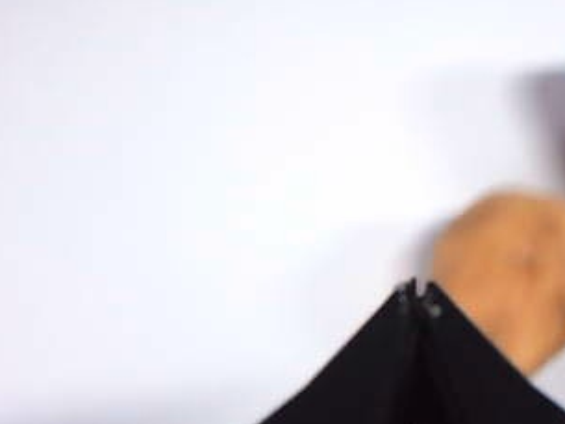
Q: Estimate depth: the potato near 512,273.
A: 32.7 cm
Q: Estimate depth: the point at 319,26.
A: 46.3 cm
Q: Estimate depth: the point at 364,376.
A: 10.0 cm
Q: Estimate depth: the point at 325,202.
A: 39.6 cm
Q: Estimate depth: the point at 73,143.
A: 38.5 cm
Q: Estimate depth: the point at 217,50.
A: 43.5 cm
